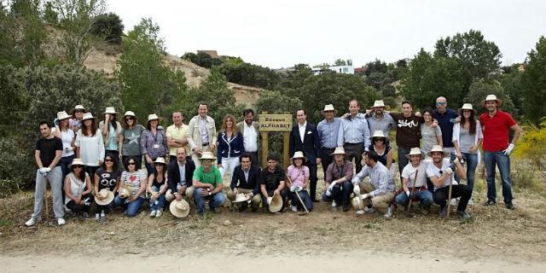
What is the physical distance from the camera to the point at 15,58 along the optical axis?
28016 mm

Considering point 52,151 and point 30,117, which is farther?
point 30,117

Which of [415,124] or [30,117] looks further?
[30,117]

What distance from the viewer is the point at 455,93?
5094 centimetres

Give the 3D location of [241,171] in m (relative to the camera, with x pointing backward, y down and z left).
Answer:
(-7.85, 0.65, 0.59)

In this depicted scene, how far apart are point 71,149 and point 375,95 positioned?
48213mm

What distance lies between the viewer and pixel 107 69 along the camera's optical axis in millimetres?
46812

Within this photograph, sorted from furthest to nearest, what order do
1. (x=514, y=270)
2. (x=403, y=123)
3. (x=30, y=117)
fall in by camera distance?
(x=30, y=117) > (x=403, y=123) > (x=514, y=270)

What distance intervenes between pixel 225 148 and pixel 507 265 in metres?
4.96

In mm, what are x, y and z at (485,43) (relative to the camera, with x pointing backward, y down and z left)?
(-63531, -13814, -31767)

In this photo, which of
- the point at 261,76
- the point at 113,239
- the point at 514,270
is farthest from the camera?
the point at 261,76

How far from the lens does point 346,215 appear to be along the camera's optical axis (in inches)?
296

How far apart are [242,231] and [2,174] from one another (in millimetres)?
8840

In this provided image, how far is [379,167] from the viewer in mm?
7320

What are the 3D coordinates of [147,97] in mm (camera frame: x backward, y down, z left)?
(-24312, -2217, 7187)

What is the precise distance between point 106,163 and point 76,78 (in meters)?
6.06

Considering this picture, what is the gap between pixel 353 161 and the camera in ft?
26.9

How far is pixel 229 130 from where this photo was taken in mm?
8062

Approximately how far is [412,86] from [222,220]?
4972cm

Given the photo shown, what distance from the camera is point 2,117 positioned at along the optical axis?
43.8 feet

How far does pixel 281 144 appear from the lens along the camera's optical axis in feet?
65.0

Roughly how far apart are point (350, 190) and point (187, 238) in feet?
9.81

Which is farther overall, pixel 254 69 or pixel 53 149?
pixel 254 69
